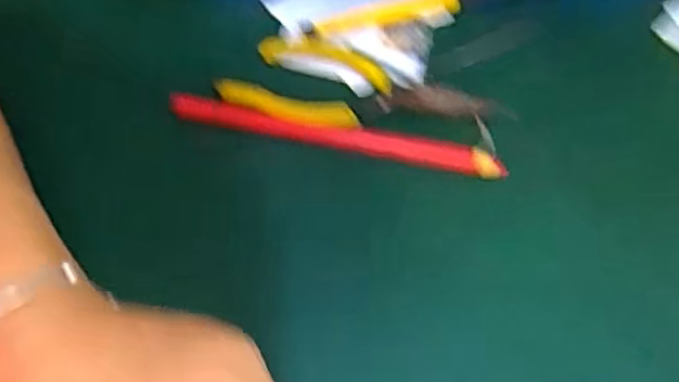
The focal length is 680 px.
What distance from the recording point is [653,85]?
1.226ft

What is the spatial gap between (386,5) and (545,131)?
0.108 metres

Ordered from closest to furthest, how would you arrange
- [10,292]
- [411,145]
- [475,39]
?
1. [10,292]
2. [411,145]
3. [475,39]

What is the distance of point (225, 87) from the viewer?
342 millimetres

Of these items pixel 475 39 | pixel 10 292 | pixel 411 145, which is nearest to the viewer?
pixel 10 292

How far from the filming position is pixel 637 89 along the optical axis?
1.216 ft

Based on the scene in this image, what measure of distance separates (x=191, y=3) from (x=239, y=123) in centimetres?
9.4

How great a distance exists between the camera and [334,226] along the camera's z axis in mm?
341

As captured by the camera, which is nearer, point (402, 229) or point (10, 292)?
point (10, 292)

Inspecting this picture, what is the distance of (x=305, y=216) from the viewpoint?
34.2cm

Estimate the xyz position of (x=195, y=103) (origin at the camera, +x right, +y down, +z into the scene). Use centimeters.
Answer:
(-7.1, -4.3, 33.5)

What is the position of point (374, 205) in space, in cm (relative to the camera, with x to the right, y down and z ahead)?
(1.7, 0.7, 33.8)

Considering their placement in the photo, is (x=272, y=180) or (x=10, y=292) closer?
(x=10, y=292)

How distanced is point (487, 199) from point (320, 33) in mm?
123

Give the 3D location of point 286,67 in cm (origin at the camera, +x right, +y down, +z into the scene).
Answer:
(-2.8, -6.5, 35.9)

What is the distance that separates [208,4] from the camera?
0.382 metres

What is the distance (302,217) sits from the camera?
13.46 inches

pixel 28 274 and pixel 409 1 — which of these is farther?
pixel 409 1

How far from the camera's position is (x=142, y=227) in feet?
1.131

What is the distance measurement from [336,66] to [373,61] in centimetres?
2.0

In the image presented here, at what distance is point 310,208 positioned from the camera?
1.119 ft

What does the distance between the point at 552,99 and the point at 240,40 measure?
0.172 m

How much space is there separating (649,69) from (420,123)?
13.6 cm
